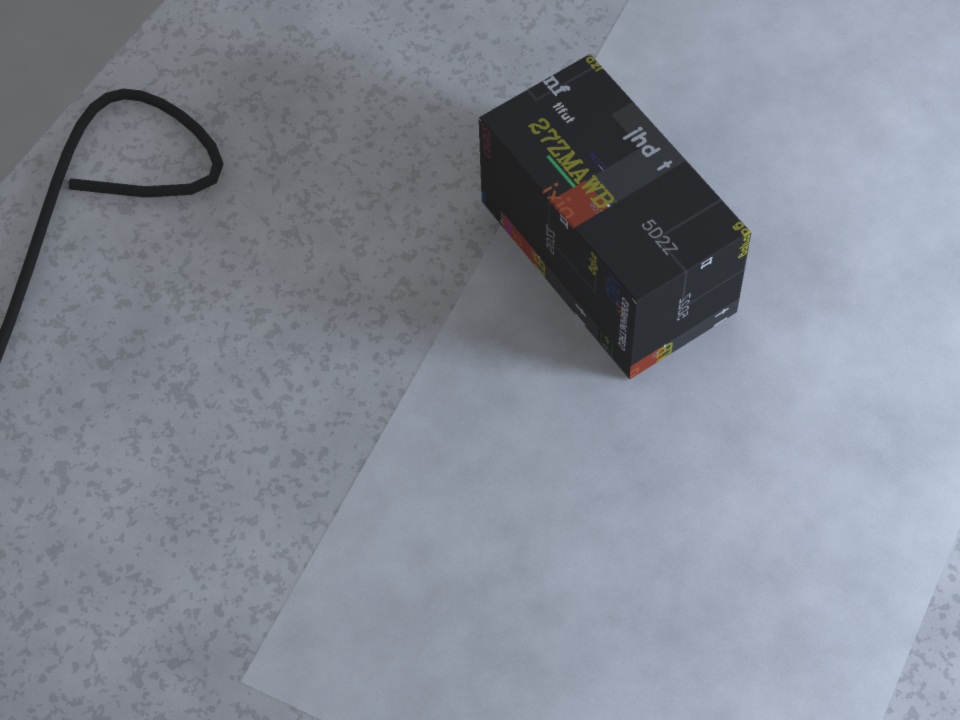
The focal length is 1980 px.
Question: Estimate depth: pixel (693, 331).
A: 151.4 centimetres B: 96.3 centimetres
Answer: B

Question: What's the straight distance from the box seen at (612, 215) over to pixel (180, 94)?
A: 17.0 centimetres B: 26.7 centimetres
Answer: B

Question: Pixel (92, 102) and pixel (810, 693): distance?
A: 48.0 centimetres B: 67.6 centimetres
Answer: A

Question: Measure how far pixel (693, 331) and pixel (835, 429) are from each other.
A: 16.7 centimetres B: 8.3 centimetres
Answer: B

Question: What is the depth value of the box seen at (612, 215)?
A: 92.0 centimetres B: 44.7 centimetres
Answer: A

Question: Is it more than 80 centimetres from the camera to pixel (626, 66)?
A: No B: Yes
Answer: B

